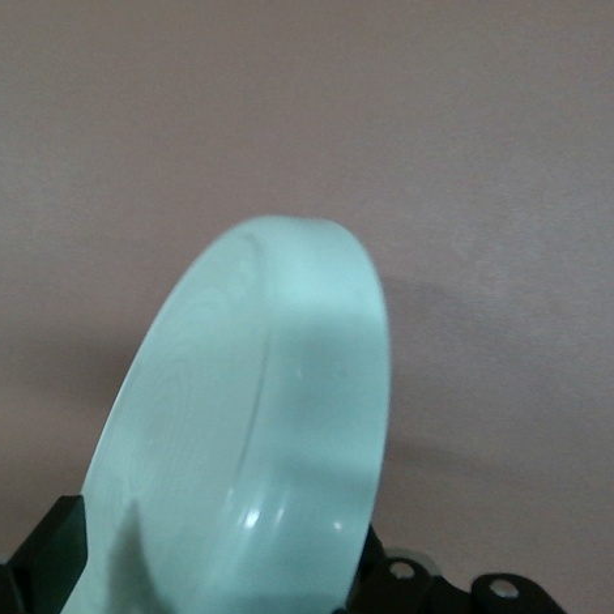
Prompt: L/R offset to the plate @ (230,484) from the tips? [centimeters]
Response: 0.8 cm to the right

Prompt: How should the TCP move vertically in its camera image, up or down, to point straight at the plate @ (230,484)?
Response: Up

